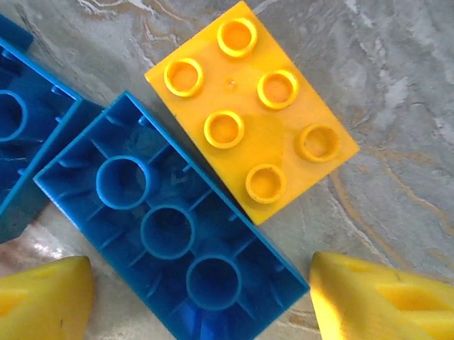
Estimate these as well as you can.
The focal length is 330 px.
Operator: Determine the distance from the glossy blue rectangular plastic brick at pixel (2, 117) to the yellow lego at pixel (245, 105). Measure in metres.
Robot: 0.067 m
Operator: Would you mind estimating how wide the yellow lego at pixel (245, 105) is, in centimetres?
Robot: Roughly 3.1 cm.
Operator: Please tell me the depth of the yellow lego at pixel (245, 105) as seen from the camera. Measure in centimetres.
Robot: Estimated at 7.9 cm.
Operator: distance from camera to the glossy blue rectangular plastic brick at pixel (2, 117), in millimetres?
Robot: Approximately 90 mm.
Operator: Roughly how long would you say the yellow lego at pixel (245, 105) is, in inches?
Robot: 1.8 in, roughly.
